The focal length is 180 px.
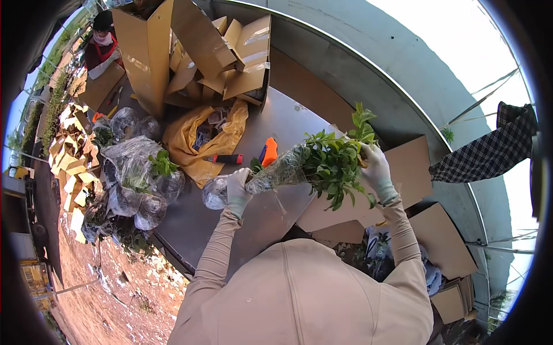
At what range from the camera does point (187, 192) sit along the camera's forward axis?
75.4 centimetres

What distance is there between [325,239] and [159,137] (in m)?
1.45

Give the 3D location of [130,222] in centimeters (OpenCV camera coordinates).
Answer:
(-66.3, 21.0, 59.6)

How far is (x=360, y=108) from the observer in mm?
663

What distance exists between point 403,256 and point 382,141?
826mm

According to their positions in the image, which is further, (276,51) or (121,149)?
(276,51)

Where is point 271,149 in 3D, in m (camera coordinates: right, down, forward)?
(-0.009, -0.109, 0.692)

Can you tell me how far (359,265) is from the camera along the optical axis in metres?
1.44

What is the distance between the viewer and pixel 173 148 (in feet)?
2.15

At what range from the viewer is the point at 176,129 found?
75.0cm

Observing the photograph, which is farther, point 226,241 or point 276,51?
point 276,51

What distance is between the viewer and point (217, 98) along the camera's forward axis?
75.7cm

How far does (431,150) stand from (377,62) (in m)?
1.14

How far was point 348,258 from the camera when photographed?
1.45 m

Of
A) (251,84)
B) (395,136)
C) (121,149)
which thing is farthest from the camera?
(395,136)

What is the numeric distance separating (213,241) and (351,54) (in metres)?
0.99

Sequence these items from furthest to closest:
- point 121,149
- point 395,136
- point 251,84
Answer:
1. point 395,136
2. point 251,84
3. point 121,149

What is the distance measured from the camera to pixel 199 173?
714 millimetres

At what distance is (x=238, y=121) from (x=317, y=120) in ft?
1.15

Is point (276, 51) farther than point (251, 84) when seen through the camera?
Yes

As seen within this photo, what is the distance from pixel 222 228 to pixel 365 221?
1.36m

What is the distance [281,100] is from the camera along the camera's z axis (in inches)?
31.31

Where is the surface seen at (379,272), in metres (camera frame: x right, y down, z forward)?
(1.036, 0.937, 1.325)
